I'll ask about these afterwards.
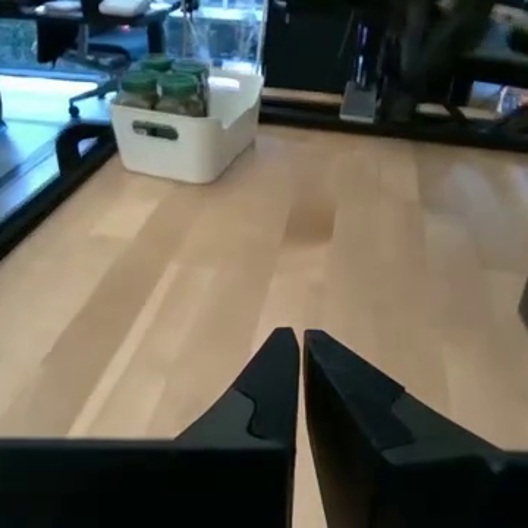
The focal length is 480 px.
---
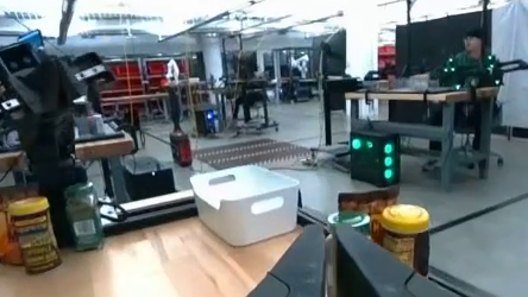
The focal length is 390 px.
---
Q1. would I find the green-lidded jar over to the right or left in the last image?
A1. Left.

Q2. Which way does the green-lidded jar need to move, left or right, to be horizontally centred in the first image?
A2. Right.

